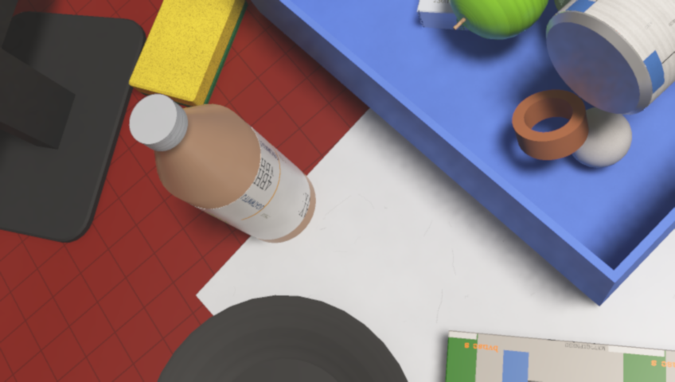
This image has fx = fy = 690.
the ball @ (604, 139) z distance from camera:
46.7 cm
camera range gap the spot at (236, 108) over the bottle @ (224, 168):
18.4 cm
depth of the spot at (506, 368):
45.0 cm
sensor-to-spot at (268, 6) distance:
55.2 cm
estimated depth of the spot at (230, 239):
57.8 cm
the spot at (605, 113) camera depth:
47.3 cm
distance from the bottle @ (224, 168) to the spot at (605, 113):
26.0 cm
the spot at (641, 372) → the spot at (230, 239) length:
32.3 cm
